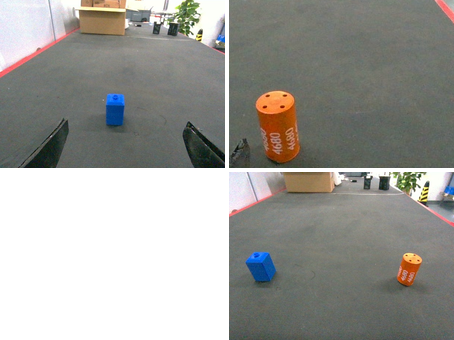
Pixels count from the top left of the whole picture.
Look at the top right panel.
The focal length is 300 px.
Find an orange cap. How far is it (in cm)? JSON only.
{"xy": [279, 125], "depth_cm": 34.1}
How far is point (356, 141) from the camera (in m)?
0.40
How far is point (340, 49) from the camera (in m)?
0.67
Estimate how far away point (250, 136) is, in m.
0.41
